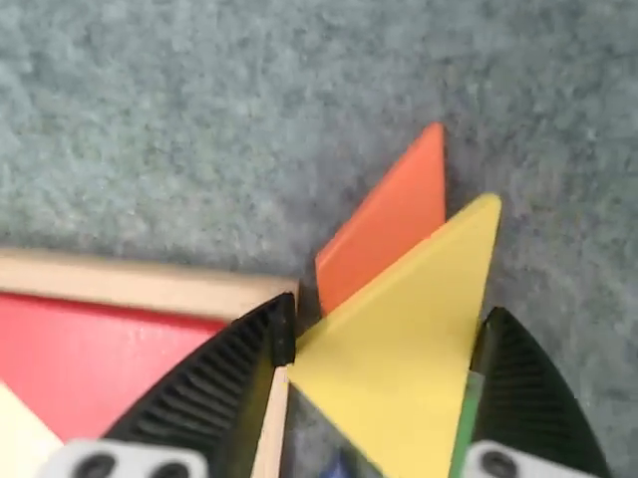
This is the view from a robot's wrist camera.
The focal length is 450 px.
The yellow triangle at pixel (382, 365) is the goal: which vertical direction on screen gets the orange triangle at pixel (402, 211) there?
down
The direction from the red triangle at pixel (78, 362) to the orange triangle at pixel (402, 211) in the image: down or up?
up
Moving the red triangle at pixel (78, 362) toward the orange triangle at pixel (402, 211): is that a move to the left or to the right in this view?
right
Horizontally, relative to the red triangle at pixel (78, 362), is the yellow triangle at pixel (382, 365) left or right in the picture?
right
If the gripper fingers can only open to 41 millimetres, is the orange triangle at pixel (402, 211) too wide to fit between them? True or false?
False.
